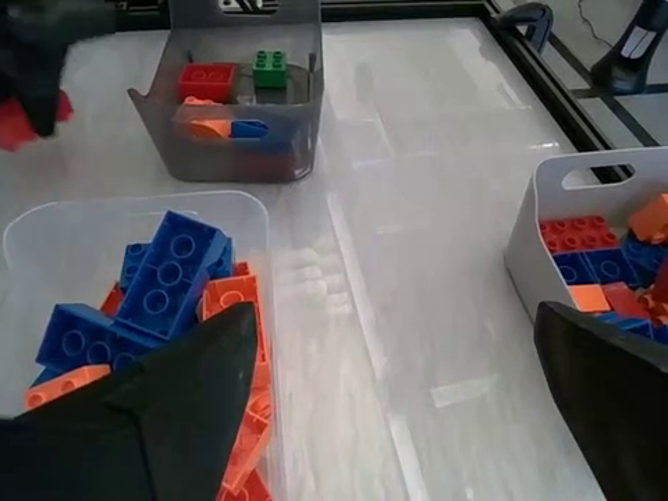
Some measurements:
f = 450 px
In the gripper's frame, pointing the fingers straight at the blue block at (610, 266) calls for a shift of 17.5 centimetres to the right and 6.7 centimetres down.
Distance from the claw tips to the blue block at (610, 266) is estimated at 27.5 centimetres.
